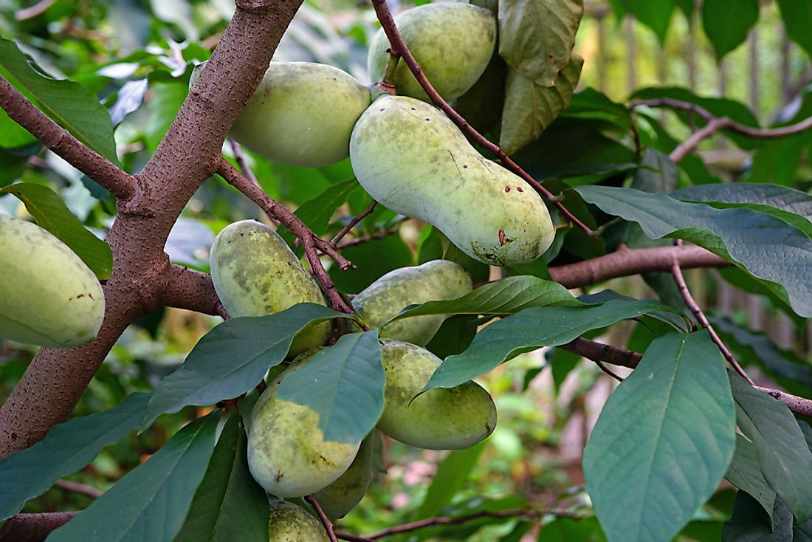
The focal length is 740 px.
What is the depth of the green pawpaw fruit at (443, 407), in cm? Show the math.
Endpoints: (377, 424), (496, 424)
Actual size ≈ 7.1 cm
Size in the image = 496 - 377 = 119 px
Distance from the camera = focal length × actual size / size in the image = 740 × 7.1 / 119 = 44.2 cm
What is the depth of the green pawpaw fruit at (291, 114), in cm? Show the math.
Endpoints: (243, 107), (348, 156)
Actual size ≈ 8.1 cm
Size in the image = √((348 - 243)² + (156 - 107)²) = 116 px
Distance from the camera = focal length × actual size / size in the image = 740 × 8.1 / 116 = 51.7 cm
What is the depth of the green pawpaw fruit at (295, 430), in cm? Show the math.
Endpoints: (267, 386), (331, 484)
Actual size ≈ 6.3 cm
Size in the image = √((331 - 267)² + (484 - 386)²) = 117 px
Distance from the camera = focal length × actual size / size in the image = 740 × 6.3 / 117 = 39.8 cm
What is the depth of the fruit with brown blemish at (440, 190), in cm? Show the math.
Endpoints: (363, 111), (538, 257)
Actual size ≈ 14.6 cm
Size in the image = √((538 - 363)² + (257 - 111)²) = 228 px
Distance from the camera = focal length × actual size / size in the image = 740 × 14.6 / 228 = 47.4 cm
